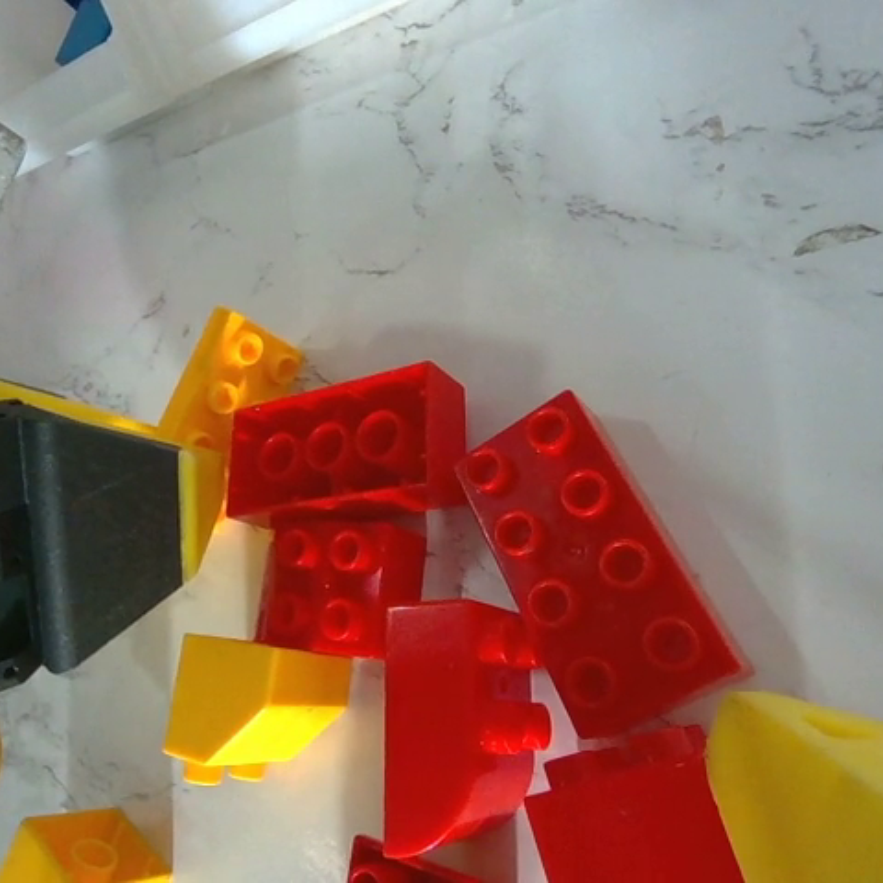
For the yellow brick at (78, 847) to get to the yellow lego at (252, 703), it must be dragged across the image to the right.
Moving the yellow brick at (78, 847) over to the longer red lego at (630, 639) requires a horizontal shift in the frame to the right.
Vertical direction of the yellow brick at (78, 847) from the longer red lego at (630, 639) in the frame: down
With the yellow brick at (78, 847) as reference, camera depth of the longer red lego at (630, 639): closer.
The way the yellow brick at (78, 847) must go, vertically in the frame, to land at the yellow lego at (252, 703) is up.
